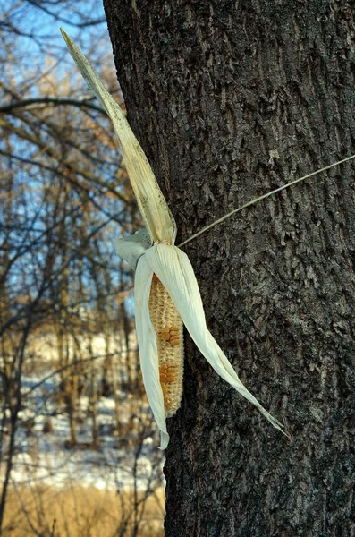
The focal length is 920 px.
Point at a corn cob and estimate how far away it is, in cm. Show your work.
Location: (167, 345)
Edges: (155, 274), (174, 413)
Apparent size = √((174 - 155)² + (413 - 274)²) = 140 px
True size ≈ 15.5 cm
Depth = focal length × true size / apparent size = 920 × 15.5 / 140 = 101.9 cm
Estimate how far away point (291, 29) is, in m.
0.977
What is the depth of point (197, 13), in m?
0.994
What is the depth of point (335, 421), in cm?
94.9
